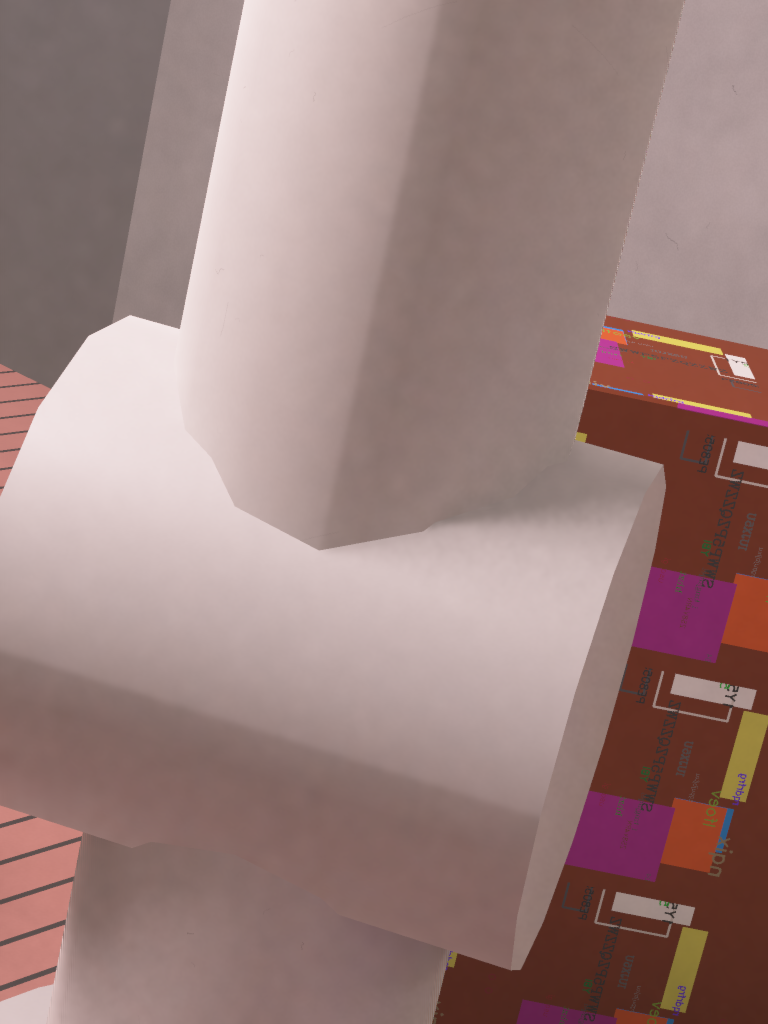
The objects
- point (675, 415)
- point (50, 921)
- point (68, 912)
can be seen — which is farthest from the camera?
point (50, 921)

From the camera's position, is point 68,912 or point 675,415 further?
point 675,415

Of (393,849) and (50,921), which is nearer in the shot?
(393,849)

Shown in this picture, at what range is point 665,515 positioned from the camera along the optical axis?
1.581ft

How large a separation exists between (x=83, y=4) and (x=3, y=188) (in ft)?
0.753

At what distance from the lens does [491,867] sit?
1.194 ft

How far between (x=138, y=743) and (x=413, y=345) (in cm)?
7.5

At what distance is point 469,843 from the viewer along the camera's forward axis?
36.3 centimetres

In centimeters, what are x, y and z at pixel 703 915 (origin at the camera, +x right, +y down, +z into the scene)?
(6.7, 8.4, 51.0)

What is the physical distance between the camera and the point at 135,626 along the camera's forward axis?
36.8cm

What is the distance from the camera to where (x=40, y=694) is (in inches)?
14.75

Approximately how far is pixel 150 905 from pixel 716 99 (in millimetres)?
699

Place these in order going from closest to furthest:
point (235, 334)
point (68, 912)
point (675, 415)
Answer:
point (235, 334) → point (68, 912) → point (675, 415)

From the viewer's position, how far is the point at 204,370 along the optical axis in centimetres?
37.4

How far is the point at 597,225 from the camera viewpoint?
1.195ft

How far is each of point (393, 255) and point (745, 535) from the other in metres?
0.153

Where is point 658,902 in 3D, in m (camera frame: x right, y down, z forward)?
(0.057, 0.081, 0.509)

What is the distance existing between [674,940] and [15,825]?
0.585ft

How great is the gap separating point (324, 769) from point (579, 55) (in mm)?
111

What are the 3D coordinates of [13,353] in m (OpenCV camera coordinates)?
(-0.436, -0.186, 2.876)

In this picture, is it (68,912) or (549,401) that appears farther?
(68,912)

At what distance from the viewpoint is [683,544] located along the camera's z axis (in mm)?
484

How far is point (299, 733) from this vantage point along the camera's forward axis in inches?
14.33
